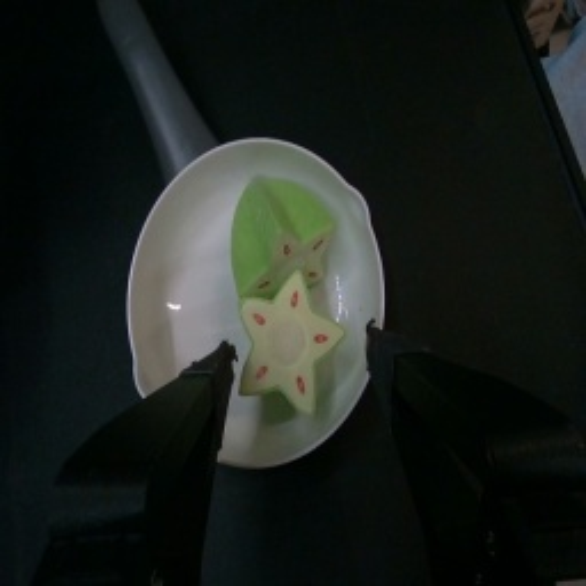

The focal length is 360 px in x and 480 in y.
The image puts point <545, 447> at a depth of 0.07 m.
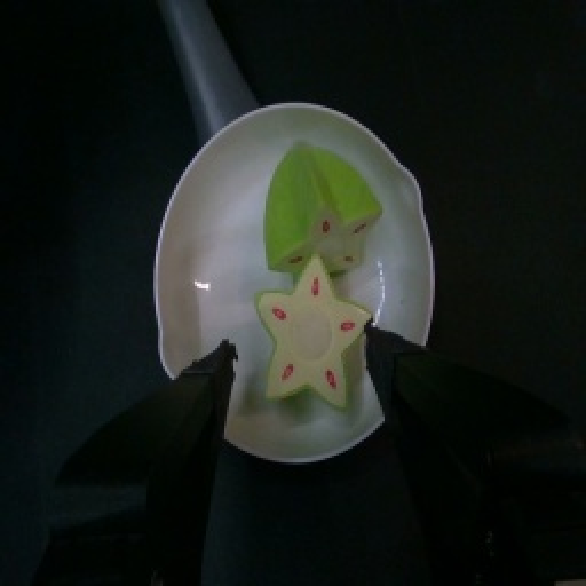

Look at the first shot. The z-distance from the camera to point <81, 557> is 0.07 m.
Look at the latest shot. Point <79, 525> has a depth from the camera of 0.07 m.
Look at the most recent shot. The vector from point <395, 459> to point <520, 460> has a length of 0.09 m.
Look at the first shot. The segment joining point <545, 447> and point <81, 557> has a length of 0.09 m.
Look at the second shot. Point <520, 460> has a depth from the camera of 0.07 m.
